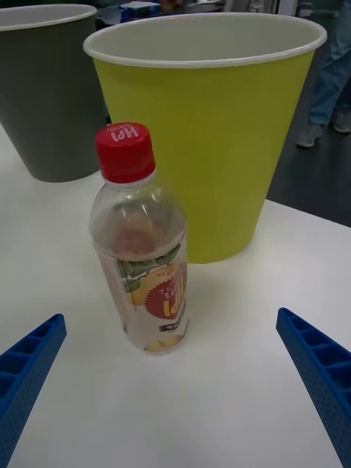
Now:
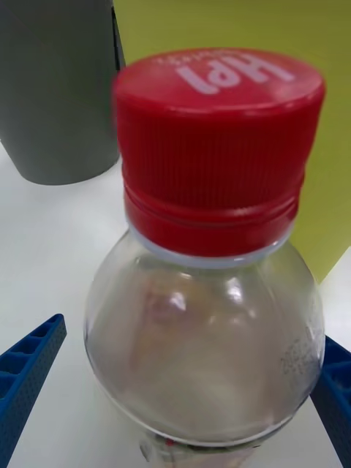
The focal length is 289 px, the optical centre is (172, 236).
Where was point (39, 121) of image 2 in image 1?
[47, 133]
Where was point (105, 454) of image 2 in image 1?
[103, 341]
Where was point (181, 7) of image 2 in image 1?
[129, 85]
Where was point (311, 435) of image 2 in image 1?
[230, 324]
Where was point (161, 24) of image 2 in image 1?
[121, 90]
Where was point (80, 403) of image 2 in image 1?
[86, 316]
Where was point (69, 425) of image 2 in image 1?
[80, 328]
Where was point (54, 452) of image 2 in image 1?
[72, 341]
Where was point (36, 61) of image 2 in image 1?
[46, 91]
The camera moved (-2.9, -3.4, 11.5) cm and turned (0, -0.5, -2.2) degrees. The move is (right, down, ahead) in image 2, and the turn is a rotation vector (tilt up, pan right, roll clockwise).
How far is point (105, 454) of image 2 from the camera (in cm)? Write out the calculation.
In image 1: (103, 341)
Lens distortion: too large to triangulate
Estimated depth ≈ 18.1 cm
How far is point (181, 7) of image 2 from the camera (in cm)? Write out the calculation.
In image 1: (129, 85)
Lens distortion: too large to triangulate
Estimated depth ≈ 10.1 cm
